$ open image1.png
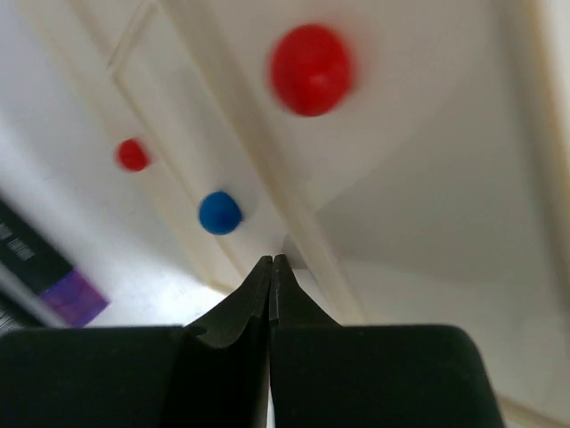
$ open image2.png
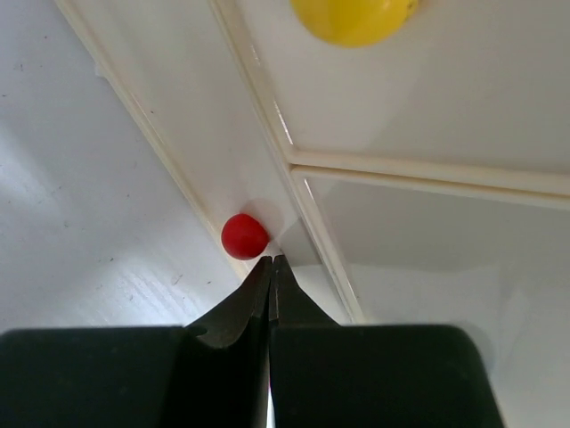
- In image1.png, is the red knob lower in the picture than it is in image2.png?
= no
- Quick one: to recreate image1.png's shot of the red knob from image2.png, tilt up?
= no
